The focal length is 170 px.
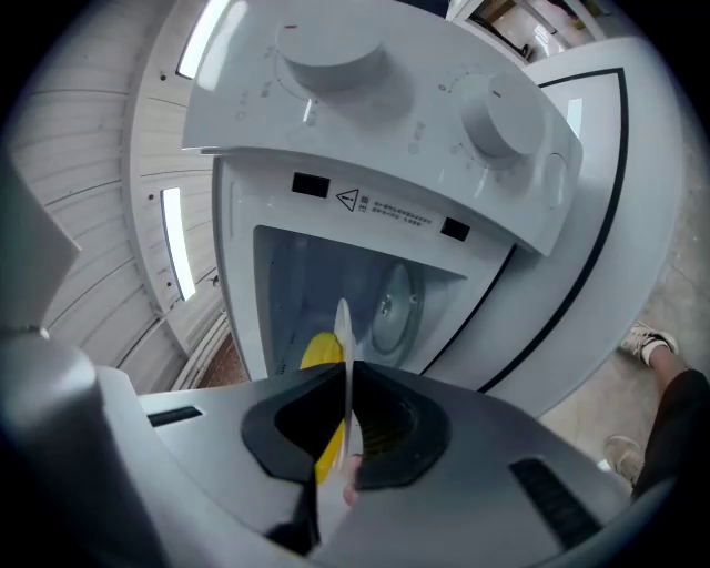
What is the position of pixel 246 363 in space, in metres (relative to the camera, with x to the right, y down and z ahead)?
(-0.163, 0.122, 0.213)

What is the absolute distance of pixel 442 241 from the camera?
11.4 centimetres

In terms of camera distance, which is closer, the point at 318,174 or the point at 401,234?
the point at 318,174

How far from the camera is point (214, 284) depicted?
6.430 feet

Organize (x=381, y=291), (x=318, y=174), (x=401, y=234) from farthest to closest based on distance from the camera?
(x=381, y=291)
(x=401, y=234)
(x=318, y=174)

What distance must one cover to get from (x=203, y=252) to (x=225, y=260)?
9.600 ft

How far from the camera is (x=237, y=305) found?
0.16m

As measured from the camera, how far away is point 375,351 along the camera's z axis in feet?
1.02

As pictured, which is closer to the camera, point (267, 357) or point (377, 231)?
point (377, 231)

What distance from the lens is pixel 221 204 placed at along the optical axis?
0.339 ft

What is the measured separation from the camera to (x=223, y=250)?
0.409 feet

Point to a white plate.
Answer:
(344, 332)

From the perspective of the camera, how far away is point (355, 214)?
107 mm

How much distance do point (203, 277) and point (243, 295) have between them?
3040 millimetres

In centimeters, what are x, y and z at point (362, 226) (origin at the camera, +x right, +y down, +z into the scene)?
(0.5, -3.8, 11.2)

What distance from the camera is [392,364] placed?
0.24 m

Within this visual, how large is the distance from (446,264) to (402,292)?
0.14 meters
